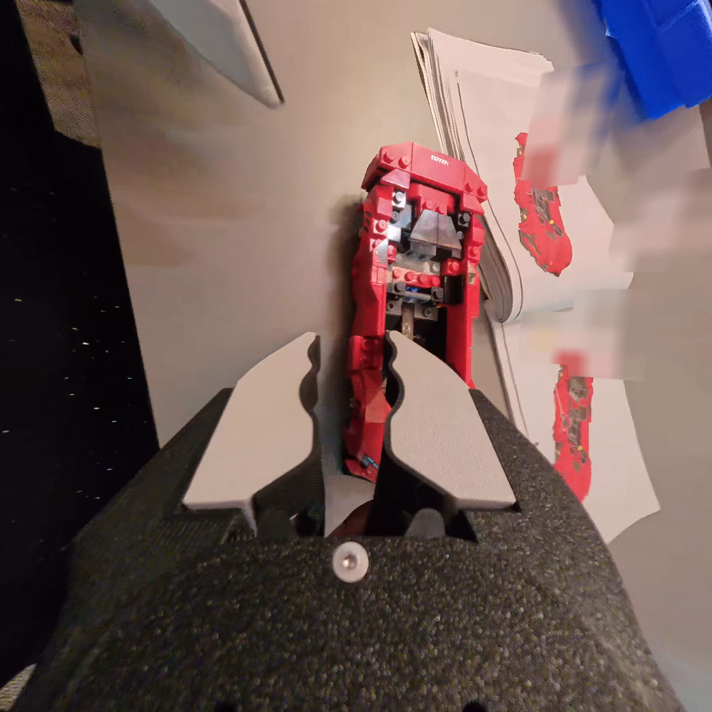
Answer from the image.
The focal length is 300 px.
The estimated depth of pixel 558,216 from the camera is 0.210m.
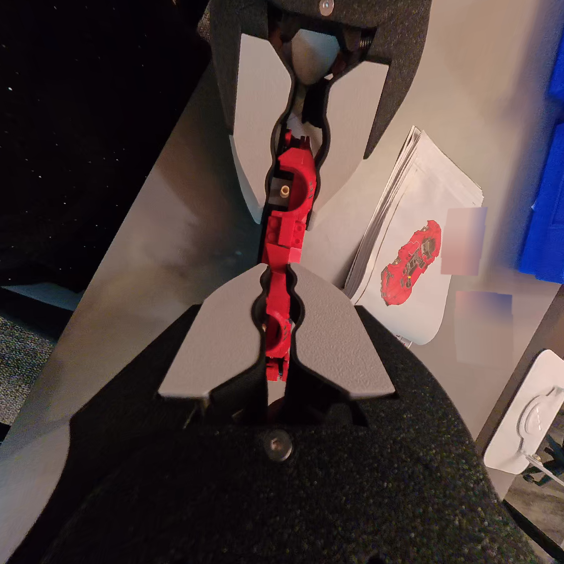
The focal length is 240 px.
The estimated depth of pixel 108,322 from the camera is 0.179m.
